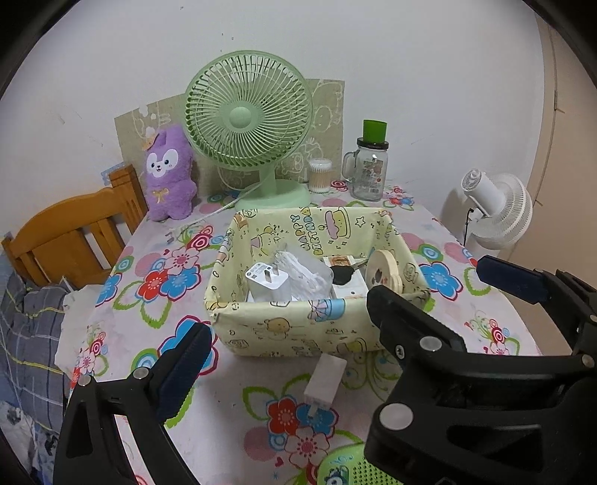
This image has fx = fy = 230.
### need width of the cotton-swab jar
2.2 inches

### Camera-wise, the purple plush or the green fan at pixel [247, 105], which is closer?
the green fan

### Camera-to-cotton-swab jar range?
19.9 inches

